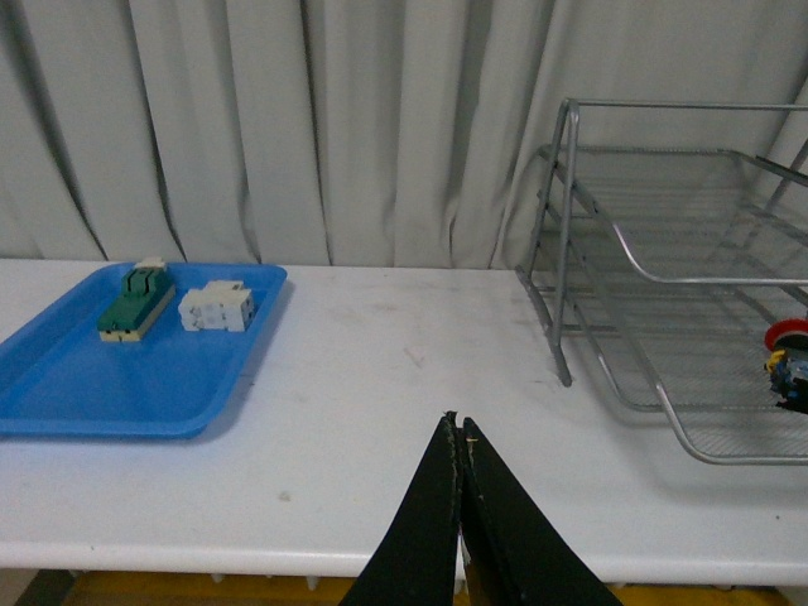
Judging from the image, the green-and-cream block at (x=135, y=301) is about 0.122 metres long.
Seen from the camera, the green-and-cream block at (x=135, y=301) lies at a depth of 0.605 metres.
